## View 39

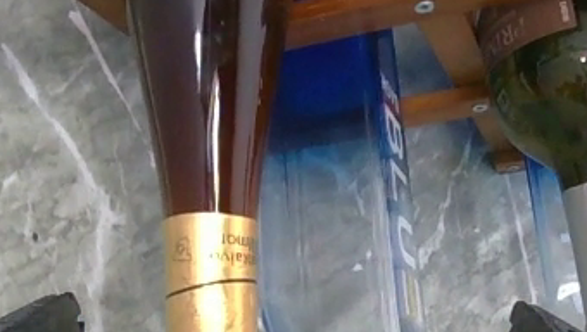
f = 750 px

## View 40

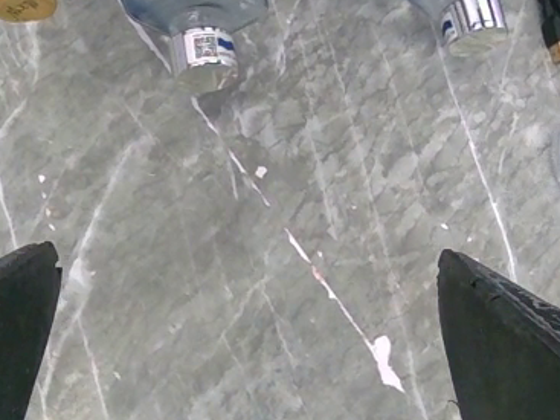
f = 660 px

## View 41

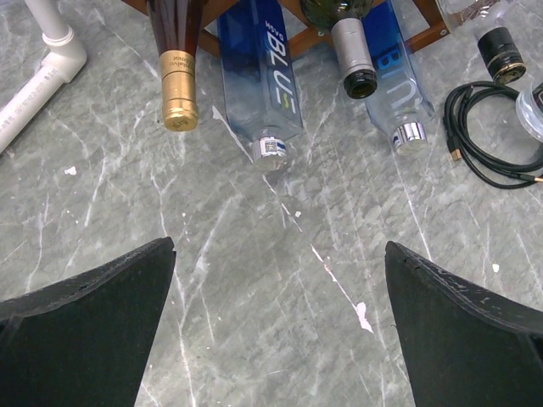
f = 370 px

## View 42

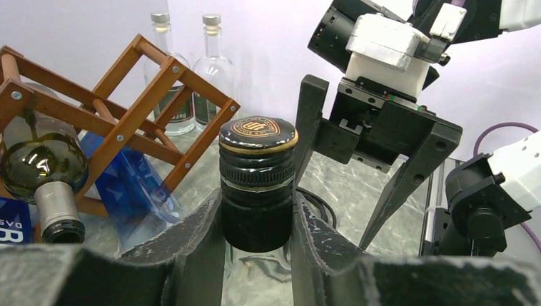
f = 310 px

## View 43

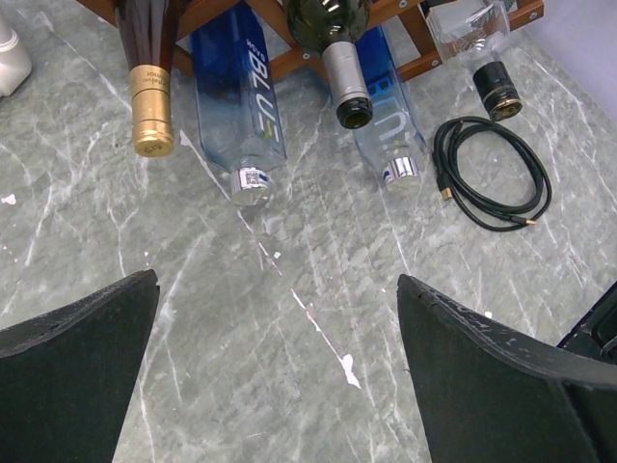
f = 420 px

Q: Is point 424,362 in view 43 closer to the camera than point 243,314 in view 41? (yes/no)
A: yes
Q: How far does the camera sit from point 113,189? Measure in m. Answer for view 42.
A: 0.386
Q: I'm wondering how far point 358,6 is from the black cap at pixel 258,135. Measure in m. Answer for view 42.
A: 0.239
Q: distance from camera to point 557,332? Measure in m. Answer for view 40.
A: 0.097
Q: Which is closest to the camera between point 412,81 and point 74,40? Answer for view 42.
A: point 412,81
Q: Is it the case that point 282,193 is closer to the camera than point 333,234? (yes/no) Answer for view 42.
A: no
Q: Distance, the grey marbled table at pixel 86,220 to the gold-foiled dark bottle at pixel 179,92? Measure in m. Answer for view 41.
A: 0.192
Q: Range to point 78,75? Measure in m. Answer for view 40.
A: 0.397
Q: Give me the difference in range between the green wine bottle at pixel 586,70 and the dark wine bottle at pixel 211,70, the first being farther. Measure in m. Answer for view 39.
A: 0.042
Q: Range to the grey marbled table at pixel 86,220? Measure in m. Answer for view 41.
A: 0.404
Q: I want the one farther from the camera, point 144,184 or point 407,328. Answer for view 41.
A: point 144,184
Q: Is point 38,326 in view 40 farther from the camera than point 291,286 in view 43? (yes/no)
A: no
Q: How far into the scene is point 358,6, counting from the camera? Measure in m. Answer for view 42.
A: 0.290
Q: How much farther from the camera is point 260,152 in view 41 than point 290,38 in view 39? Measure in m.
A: 0.062
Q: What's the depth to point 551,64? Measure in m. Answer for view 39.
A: 0.282
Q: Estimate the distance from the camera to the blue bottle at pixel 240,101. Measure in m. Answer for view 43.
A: 0.369
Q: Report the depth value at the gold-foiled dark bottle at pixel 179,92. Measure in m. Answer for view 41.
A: 0.305
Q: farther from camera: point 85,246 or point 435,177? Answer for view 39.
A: point 435,177
